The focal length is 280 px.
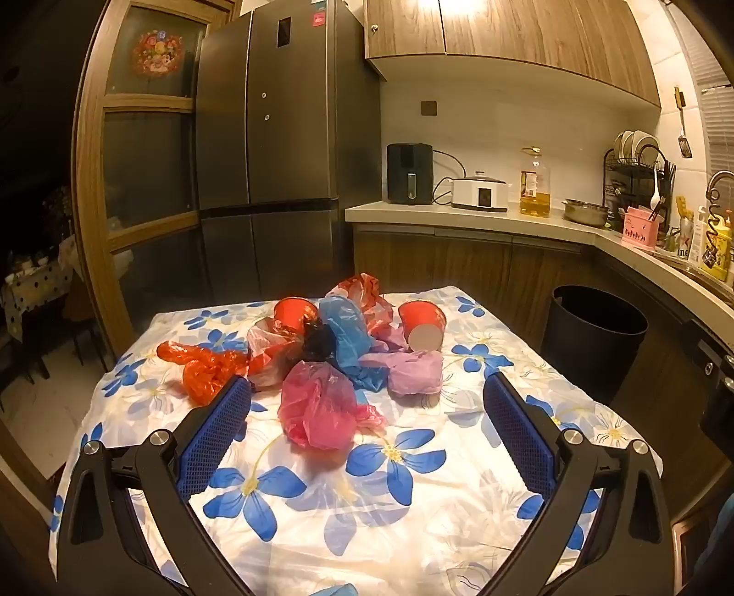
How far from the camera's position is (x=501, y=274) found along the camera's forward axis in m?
0.968

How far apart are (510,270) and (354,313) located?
33.08 inches

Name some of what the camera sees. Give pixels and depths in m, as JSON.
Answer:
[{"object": "blue bag", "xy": [349, 335], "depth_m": 0.335}, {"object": "orange-red bag", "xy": [201, 369], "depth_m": 0.292}, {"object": "bench", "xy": [413, 494], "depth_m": 0.213}, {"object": "lilac bag", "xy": [408, 372], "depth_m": 0.330}, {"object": "pink plastic bag", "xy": [317, 406], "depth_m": 0.227}, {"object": "small black bag", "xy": [317, 341], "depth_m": 0.332}]

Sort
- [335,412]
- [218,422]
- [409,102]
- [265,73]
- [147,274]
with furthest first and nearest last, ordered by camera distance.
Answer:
[409,102] → [147,274] → [265,73] → [335,412] → [218,422]

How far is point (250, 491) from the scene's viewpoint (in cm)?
20.0

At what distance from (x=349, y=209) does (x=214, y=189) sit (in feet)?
2.057

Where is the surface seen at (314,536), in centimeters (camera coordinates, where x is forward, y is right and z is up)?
(16.8, -4.1, -19.2)

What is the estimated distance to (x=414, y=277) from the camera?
1080 millimetres

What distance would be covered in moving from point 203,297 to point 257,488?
1.393 m

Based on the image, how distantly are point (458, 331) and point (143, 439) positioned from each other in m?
0.529

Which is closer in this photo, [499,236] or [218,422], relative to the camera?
[218,422]

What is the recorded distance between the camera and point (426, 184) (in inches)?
48.40

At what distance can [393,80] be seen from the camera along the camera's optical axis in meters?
1.226

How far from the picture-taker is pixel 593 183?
1094 millimetres

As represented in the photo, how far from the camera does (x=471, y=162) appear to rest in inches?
51.16

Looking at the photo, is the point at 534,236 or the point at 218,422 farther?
the point at 534,236

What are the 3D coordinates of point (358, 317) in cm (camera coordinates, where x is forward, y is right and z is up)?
(32.8, -0.8, -2.1)

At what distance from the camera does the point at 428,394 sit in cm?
33.6
